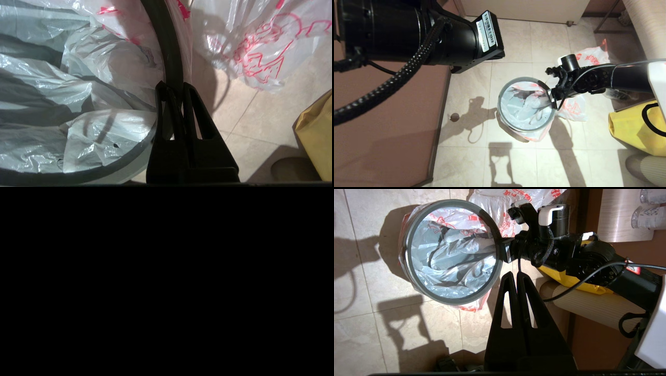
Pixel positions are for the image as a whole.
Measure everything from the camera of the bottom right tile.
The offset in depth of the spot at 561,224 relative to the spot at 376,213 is -29.2 cm.
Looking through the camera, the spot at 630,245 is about 85.2 cm away.
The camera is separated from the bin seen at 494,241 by 44.0 cm.
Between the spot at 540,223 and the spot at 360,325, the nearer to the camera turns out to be the spot at 540,223.
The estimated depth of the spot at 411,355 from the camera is 69.1 cm.
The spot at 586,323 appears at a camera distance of 115.5 cm.
